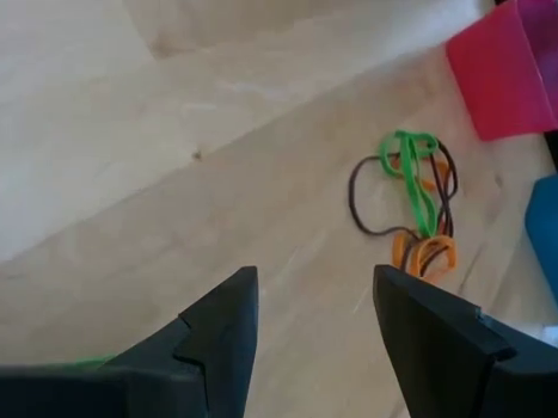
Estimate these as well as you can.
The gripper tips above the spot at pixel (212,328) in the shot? yes
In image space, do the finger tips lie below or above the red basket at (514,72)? below
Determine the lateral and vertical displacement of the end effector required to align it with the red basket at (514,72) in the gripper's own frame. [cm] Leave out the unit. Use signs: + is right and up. +20.3, +6.2
